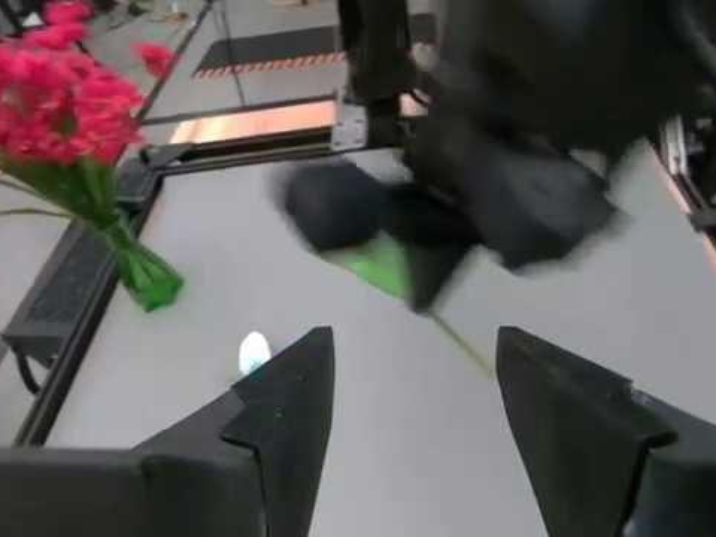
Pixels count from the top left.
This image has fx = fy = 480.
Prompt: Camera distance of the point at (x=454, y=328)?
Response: Somewhere near 50.8 cm.

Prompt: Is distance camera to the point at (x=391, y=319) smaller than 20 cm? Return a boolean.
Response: false

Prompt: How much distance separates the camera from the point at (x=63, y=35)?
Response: 42.8 cm from the camera.

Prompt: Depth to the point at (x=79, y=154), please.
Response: Somewhere near 43.2 cm.

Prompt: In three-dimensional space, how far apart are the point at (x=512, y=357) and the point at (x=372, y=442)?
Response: Estimated: 37.5 cm.

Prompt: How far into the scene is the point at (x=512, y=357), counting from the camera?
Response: Around 9.7 cm.

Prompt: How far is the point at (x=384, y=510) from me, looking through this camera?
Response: Its depth is about 40.3 cm.

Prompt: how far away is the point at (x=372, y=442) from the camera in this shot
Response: Around 44.4 cm.

